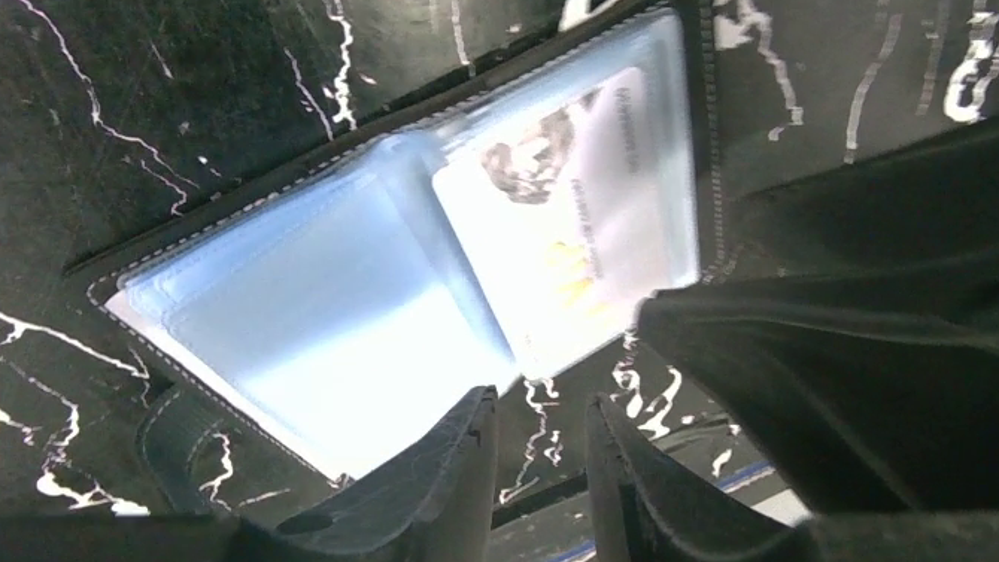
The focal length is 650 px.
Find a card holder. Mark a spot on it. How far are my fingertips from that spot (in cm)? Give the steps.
Where the fingertips would meet: pixel (537, 400), depth ~ 14.9 cm
Card holder: pixel (421, 269), depth ~ 16.4 cm
Ahead = object depth - fingertip depth = 16.4 - 14.9 = 1.5 cm
Right of the fingertips ~ -3.0 cm
Down from the fingertips ~ -3.2 cm
Total distance = sqrt(ahead**2 + right**2 + down**2) = sqrt(1.5**2 + (-3.0)**2 + (-3.2)**2) = 4.6 cm
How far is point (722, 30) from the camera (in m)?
0.160
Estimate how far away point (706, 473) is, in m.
0.371
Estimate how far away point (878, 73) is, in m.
0.194
